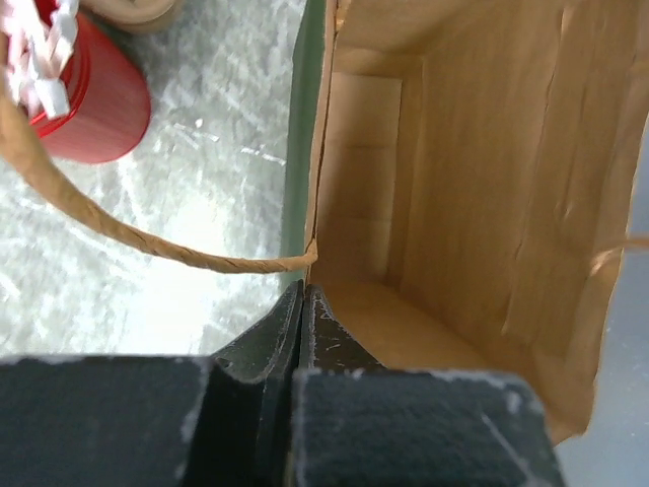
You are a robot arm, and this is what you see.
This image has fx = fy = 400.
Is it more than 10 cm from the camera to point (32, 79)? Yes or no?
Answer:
yes
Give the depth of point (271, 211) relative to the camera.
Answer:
38.9 cm
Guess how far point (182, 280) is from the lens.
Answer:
38.4 cm
